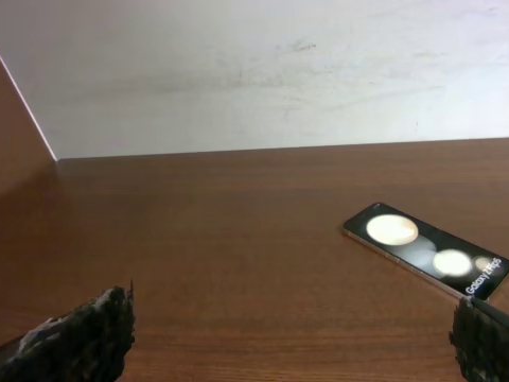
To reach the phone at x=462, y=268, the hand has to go right.
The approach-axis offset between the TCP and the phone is 19.6 centimetres.
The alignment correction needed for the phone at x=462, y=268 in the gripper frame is 15.9 centimetres to the right and 14.2 centimetres down.
